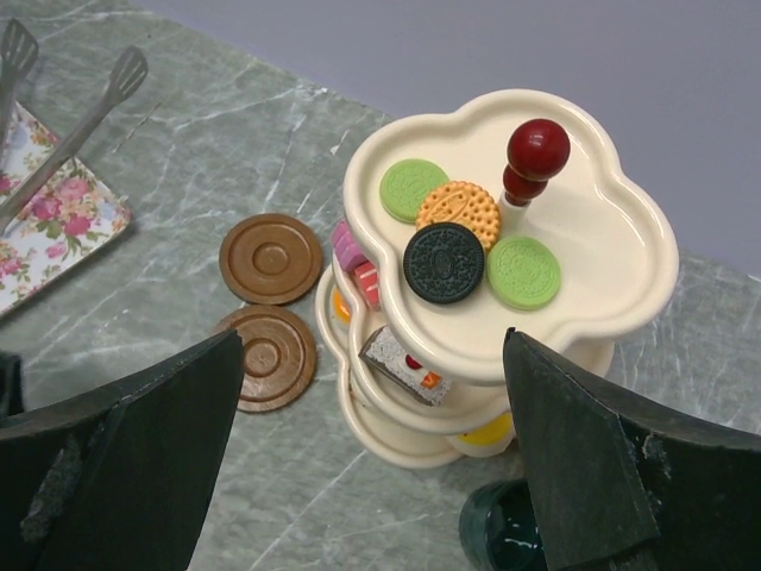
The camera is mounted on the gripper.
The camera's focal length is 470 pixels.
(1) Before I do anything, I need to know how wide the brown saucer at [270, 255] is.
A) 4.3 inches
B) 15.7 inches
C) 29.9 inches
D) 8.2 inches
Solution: A) 4.3 inches
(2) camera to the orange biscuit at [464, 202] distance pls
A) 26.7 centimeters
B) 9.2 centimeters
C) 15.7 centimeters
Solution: A) 26.7 centimeters
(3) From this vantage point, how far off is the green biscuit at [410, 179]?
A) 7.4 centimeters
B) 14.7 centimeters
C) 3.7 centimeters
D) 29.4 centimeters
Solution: D) 29.4 centimeters
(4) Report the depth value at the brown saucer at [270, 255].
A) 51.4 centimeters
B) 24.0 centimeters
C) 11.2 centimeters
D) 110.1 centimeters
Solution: A) 51.4 centimeters
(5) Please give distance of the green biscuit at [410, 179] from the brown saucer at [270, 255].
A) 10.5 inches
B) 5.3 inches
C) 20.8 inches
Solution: A) 10.5 inches
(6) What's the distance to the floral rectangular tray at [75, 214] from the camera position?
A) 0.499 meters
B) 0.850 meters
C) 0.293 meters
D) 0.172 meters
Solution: A) 0.499 meters
